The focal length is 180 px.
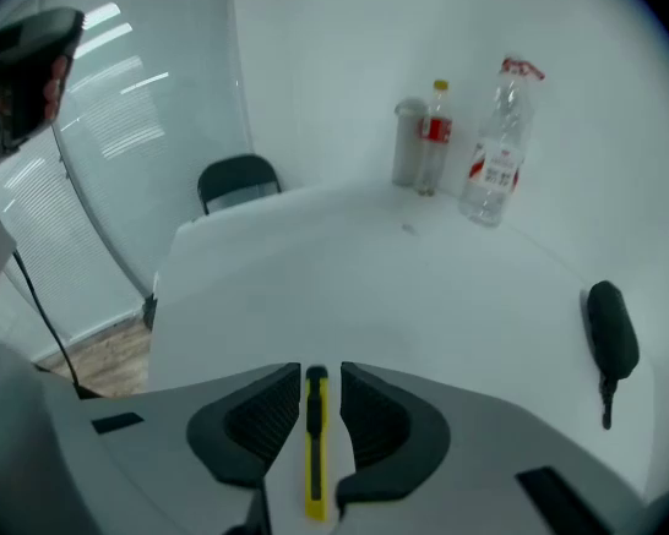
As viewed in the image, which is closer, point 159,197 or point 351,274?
point 351,274

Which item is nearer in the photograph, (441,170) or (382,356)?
(382,356)

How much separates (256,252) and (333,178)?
25.70 inches

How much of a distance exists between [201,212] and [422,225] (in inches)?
49.05

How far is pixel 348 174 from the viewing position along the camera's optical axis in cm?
69.0

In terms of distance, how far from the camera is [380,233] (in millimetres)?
295

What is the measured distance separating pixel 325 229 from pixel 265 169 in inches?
37.91

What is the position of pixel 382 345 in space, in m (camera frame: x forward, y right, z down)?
(0.161, 0.045, 0.072)

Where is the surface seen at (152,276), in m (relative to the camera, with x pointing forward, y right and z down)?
(0.976, -1.286, 0.052)

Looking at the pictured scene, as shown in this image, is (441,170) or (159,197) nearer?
(441,170)

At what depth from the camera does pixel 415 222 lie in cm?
32.1

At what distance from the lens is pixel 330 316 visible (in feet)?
0.610

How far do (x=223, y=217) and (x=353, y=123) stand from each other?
52.0 centimetres

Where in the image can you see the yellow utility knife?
(315, 446)

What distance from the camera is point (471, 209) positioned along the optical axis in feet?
1.049

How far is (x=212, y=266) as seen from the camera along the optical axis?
248 millimetres

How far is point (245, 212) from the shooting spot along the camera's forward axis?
0.374 metres

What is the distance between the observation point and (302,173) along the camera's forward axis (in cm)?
99.0
